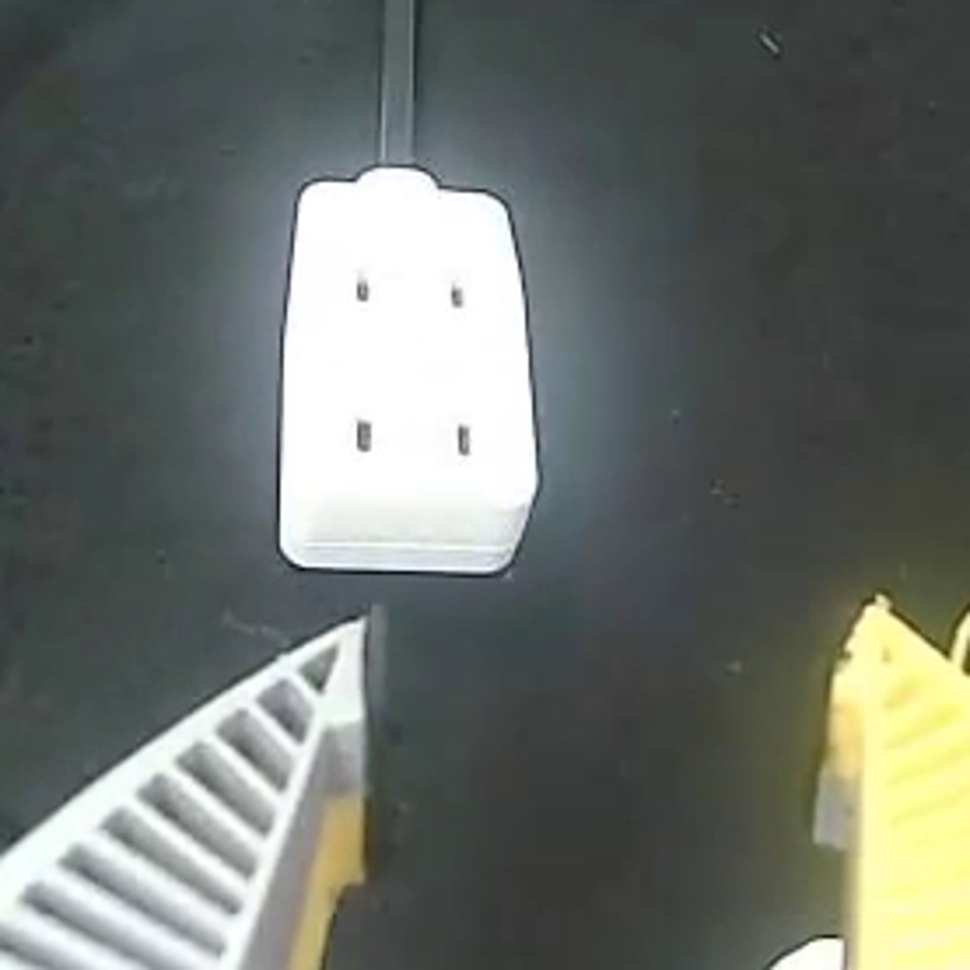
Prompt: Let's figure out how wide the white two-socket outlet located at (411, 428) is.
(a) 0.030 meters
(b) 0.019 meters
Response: (a)

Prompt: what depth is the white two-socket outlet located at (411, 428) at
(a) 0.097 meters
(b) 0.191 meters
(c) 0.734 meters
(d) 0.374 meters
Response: (b)

